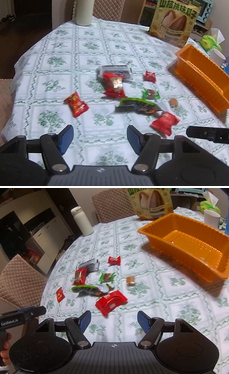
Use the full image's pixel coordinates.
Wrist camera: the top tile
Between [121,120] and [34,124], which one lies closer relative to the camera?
[34,124]

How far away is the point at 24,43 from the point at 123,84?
1832mm

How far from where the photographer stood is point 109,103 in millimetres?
299

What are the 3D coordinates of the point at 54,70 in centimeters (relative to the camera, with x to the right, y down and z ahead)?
(-15.0, -5.7, 32.4)

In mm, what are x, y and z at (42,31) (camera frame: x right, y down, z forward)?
(-1088, -969, 1800)

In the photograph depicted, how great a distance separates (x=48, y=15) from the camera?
7.331 feet

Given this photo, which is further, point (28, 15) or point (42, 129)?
point (28, 15)

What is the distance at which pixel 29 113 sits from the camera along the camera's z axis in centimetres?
23.7

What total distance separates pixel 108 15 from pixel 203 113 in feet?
3.627

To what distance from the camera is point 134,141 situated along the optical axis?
0.109 meters

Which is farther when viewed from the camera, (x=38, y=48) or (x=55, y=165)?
(x=38, y=48)

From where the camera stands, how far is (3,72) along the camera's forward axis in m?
1.161

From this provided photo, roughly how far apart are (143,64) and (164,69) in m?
0.074

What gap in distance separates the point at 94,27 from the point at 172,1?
1.154ft

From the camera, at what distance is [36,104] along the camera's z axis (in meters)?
0.255

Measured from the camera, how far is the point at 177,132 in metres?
0.288

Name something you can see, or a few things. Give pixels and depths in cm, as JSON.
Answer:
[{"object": "tablecloth", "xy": [85, 46], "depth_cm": 42.4}, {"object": "wrapped snacks", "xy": [114, 84], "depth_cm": 29.7}, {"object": "large seed bag", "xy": [174, 17], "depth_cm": 49.6}]

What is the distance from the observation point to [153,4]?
101.3cm
